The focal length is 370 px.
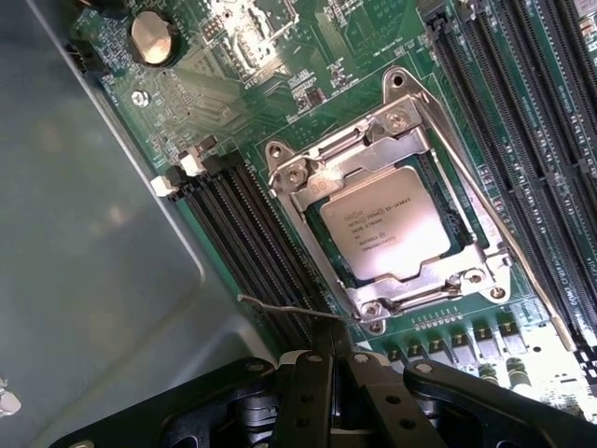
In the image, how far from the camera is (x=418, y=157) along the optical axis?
0.442 ft

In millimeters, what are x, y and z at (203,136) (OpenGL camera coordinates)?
(-43, 42, -166)

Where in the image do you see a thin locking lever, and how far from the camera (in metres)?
[280,307], 0.187 metres

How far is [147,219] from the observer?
0.170 m

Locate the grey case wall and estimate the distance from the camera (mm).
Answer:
(92,242), 143 mm

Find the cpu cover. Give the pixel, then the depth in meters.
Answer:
(322,182), 0.148 meters

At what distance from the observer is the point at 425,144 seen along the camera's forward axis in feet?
0.429

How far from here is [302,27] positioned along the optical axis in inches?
5.35

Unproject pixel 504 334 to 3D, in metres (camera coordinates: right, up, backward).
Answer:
(0.084, -0.043, -0.149)

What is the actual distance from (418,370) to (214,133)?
0.410 ft

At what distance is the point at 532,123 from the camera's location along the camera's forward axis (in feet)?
0.401

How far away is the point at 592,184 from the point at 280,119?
11.5 centimetres

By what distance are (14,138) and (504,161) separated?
0.574 feet

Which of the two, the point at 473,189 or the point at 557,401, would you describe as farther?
the point at 557,401

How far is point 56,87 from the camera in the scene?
15.5 cm

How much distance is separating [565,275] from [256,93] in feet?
0.457

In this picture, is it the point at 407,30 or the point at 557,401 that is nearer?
the point at 407,30

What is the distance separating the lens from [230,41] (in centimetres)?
14.6

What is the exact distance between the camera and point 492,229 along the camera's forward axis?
0.140 metres

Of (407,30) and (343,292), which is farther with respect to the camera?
(343,292)
